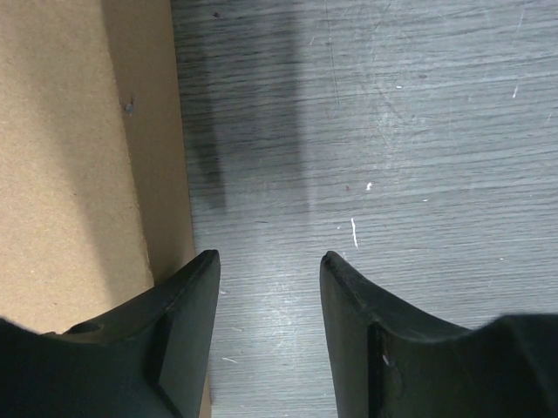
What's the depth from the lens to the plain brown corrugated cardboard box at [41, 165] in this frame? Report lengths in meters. 0.110 m.
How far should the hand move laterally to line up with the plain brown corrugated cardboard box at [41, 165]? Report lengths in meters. Left: 0.066 m.
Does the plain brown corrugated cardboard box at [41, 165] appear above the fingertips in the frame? Yes.
